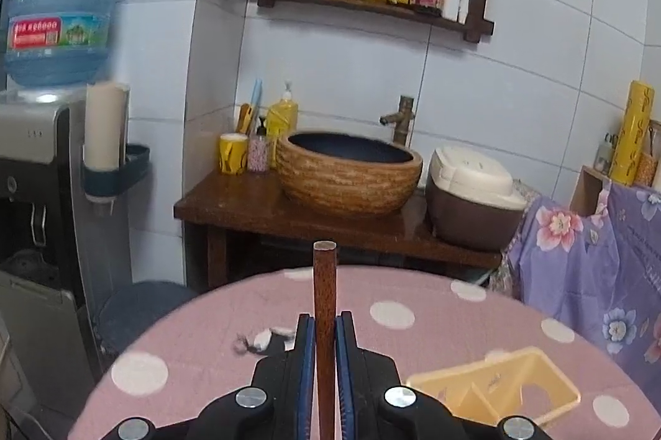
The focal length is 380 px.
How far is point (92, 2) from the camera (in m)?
0.577
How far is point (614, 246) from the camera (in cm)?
92.2
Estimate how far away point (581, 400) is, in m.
0.418
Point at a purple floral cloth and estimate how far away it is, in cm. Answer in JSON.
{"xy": [636, 277], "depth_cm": 82.5}
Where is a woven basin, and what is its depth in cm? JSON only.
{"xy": [336, 173], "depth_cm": 83.4}
